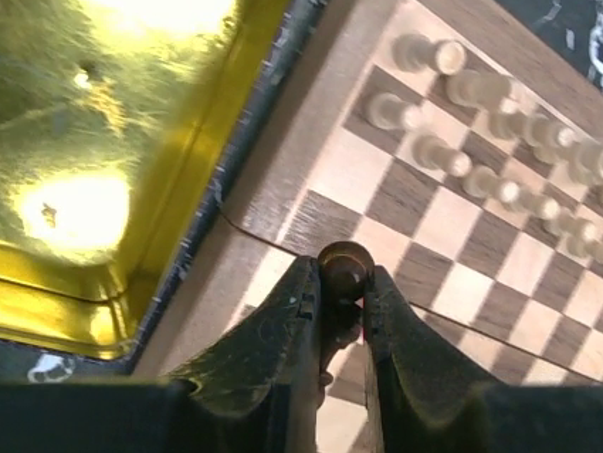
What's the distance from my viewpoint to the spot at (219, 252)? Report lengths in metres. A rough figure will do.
0.26 metres.

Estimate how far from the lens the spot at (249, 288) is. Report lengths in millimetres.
267 millimetres.

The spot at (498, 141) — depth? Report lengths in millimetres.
292 millimetres.

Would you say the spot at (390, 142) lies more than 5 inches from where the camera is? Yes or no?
Yes.

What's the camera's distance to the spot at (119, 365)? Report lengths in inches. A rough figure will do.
11 inches.

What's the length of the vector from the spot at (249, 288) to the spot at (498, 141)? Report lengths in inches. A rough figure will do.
5 inches.

